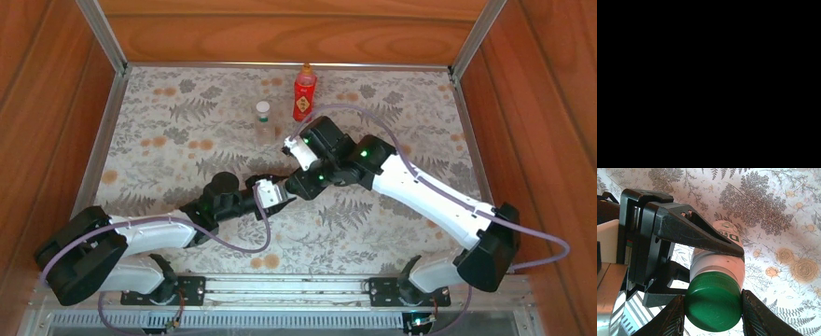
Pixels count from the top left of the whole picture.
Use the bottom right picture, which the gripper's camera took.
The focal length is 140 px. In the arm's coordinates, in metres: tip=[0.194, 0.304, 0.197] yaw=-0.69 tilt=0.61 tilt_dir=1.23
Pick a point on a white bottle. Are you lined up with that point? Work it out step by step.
White bottle: at (716, 259)
Going straight down, the gripper lands at: (712, 298)
Error right in the image ≈ 0.001 m
Error up in the image ≈ 0.028 m
Image right, in the arm's axes = (cos(yaw), sin(yaw)) = (cos(-0.69), sin(-0.69)) = (0.771, -0.637)
Image up, in the arm's axes = (-sin(yaw), cos(yaw)) = (0.637, 0.771)
Move = error right × image right + error up × image up = 0.001 × (0.771, -0.637) + 0.028 × (0.637, 0.771) = (0.019, 0.021) m
New position = tip + move = (0.194, 0.304) + (0.019, 0.021) = (0.213, 0.325) m
Length of the move = √(0.019² + 0.021²) = 0.028 m
Lined up (within 0.02 m)? 0.028 ≥ 0.02, so no
